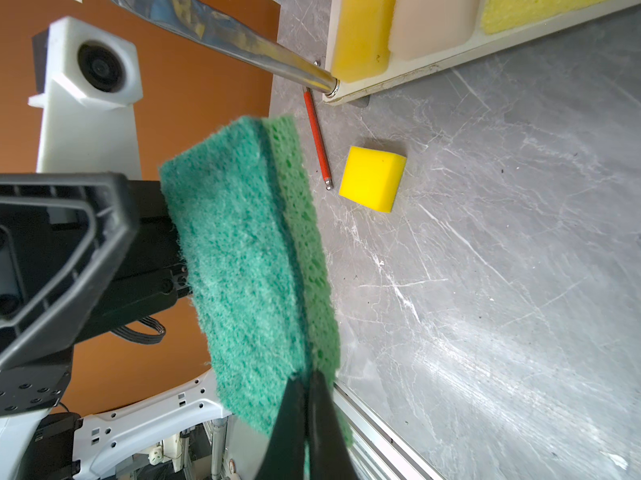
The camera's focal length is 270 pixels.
Estimate the real-world distance between point x=450, y=106 and point x=136, y=145. Measure in millimeters.
Answer: Approximately 318mm
What's the straight distance from point x=316, y=155 over to point x=552, y=146 in millimeters?
Answer: Approximately 339mm
Let me know the depth of point x=450, y=106. Measure in millimeters.
Answer: Approximately 314mm
What's the straight distance from point x=414, y=205 over to point x=563, y=113 in millimeters?
Answer: Approximately 153mm
Camera-to-point x=168, y=368 range in millimeters?
Answer: Approximately 704mm
Which is the more distant of point x=552, y=146 and point x=136, y=145?
Answer: Point x=552, y=146
What's the camera's distance to point x=414, y=205 in millimeters?
Answer: Approximately 348mm
What is the distance between the camera and point x=563, y=113 in millimeters?
Answer: Approximately 241mm
